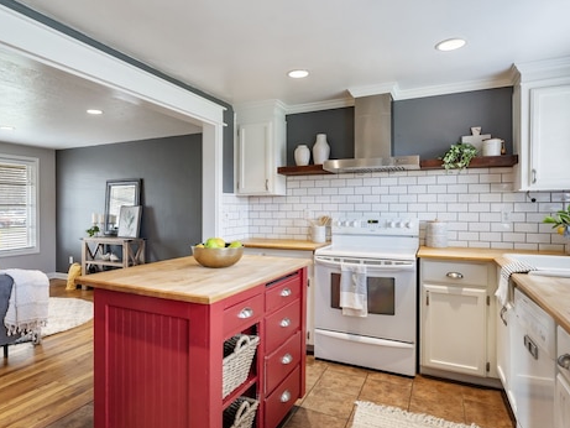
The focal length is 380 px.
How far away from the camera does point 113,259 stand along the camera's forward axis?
5.53 meters

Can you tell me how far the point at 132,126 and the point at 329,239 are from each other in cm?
291

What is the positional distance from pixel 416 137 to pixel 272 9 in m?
2.02

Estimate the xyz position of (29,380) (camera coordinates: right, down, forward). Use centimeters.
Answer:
(-189, 123, 264)

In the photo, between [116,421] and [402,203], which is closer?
[116,421]

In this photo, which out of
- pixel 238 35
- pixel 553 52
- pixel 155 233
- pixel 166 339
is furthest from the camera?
pixel 155 233

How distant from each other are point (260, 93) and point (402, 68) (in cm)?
122

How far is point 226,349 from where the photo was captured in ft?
5.96

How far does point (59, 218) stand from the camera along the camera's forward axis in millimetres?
6381

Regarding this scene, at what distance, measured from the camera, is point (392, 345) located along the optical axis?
2.95 meters

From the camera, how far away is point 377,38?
2378mm

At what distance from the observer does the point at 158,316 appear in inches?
58.2

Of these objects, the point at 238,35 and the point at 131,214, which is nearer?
the point at 238,35

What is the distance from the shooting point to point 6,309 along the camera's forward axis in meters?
2.88

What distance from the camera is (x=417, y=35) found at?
2.35 m

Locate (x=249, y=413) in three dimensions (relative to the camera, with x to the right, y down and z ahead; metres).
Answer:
(-0.17, 0.91, 1.76)

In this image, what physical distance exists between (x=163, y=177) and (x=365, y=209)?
315 cm

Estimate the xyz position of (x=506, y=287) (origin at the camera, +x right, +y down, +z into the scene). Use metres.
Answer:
(1.20, 0.40, 2.24)

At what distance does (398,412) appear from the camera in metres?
2.44

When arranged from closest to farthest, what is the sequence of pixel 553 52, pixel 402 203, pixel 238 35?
pixel 238 35 → pixel 553 52 → pixel 402 203

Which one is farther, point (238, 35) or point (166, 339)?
point (238, 35)

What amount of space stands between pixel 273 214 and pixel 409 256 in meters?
1.59

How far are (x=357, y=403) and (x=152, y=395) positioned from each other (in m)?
1.50
